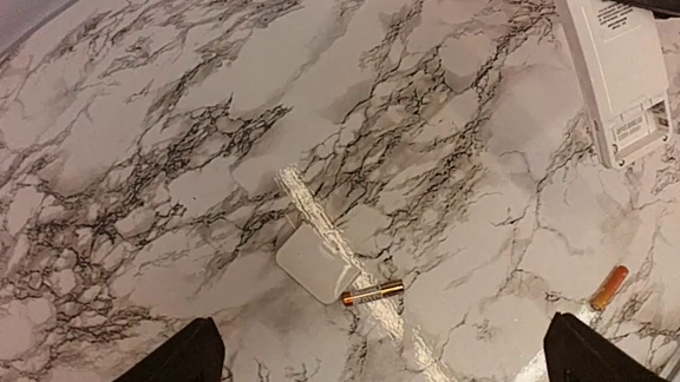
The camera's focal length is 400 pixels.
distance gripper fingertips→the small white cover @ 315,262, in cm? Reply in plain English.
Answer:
Straight-line range from the fingertips to the small white cover @ 315,262: 18.6 cm.
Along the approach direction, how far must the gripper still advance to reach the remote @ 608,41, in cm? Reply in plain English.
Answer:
Along the tool axis, the remote @ 608,41 sits beyond the tool tip by 12.0 cm.
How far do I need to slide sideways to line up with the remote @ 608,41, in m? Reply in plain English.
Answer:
The side-to-side move that centers the gripper on the remote @ 608,41 is 0.116 m to the right.
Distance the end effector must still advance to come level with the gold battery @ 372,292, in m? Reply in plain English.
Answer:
Looking down the gripper's axis, the fingertips are behind the gold battery @ 372,292 by 0.139 m.
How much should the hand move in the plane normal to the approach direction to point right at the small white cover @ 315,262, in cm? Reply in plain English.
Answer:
In gripper coordinates, pointing the fingers straight at the small white cover @ 315,262 calls for a shift of 4.6 cm to the left and 10.3 cm down.
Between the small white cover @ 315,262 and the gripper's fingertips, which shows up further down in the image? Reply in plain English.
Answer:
In the image, the gripper's fingertips appear further down.
